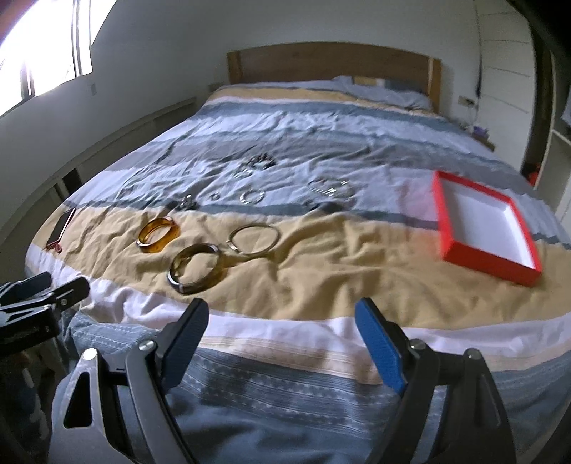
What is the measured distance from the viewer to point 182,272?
9.86 inches

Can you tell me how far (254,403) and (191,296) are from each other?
129 mm

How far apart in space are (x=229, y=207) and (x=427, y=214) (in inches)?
13.07

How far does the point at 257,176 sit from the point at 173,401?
38.8 centimetres

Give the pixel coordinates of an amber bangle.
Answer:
(153, 247)

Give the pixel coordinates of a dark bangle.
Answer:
(193, 285)

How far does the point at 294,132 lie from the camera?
24.35 inches

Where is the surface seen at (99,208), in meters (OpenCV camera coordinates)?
(-0.456, -0.078, 0.401)

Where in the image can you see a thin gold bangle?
(250, 252)

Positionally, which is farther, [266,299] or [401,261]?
[401,261]

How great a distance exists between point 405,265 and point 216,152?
20.59 inches

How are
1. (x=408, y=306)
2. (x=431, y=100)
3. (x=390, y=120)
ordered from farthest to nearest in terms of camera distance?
(x=431, y=100)
(x=390, y=120)
(x=408, y=306)

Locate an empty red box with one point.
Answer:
[493,268]

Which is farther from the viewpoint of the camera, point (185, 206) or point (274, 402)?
point (185, 206)

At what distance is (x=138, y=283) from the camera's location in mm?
252

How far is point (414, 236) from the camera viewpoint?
0.27 m

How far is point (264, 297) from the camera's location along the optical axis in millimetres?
217

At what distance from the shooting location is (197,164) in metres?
0.50

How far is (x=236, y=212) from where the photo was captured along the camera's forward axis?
1.111 ft

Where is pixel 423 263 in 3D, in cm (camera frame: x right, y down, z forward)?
(17.9, 2.9, 23.7)

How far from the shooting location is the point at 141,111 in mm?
1206
